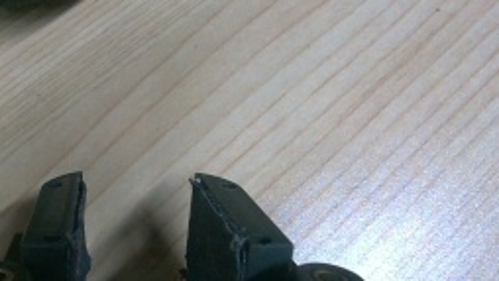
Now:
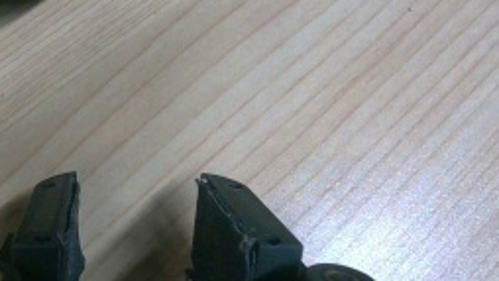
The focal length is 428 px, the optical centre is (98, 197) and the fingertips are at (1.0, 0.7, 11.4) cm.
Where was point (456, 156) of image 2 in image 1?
[484, 154]
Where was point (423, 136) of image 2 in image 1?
[450, 135]
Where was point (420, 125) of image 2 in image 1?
[448, 124]
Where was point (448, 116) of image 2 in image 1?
[476, 116]
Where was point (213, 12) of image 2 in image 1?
[242, 14]
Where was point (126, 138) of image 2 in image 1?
[158, 137]
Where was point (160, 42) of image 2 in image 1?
[190, 43]
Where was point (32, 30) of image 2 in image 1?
[67, 32]
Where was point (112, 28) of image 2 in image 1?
[144, 30]
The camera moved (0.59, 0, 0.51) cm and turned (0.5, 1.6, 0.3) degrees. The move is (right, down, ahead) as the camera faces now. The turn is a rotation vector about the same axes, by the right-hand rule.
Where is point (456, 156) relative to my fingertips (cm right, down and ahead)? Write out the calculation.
Same point in image 1: (484, 154)
Lens distortion: small
Without the rotation = (484, 154) rotated by (-0.5, -1.6, -0.3) degrees = (462, 157)
Shift in x = 462 - 456 = 6 px, too small to triangulate
Depth by eye ≈ 11.9 cm
Right of the camera ≈ 10.1 cm
Down from the camera ≈ -1.1 cm
From the fingertips = (right, down, depth) - fingertips = (10.1, -1.1, 11.9) - (1.0, 0.7, 11.4) = (9.1, -1.8, 0.5) cm
Would the fingertips close on that exact spot? no
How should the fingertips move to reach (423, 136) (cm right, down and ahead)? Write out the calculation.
Same point in image 1: (450, 135)
Lens distortion: small
Without the rotation = (450, 135) rotated by (-0.5, -1.6, -0.3) degrees = (430, 138)
Shift in x = 430 - 423 = 7 px, too small to triangulate
Depth by eye ≈ 12.0 cm
Right of the camera = (x - centre x) * depth / focal length = (423 - 98) * 12.0 / 428 = 9.1 cm
Down from the camera = (y - centre y) * depth / focal length = (136 - 197) * 12.0 / 428 = -1.7 cm
From the fingertips = (right, down, depth) - fingertips = (9.1, -1.7, 12.0) - (1.0, 0.7, 11.4) = (8.1, -2.4, 0.6) cm
Would the fingertips close on that exact spot? no
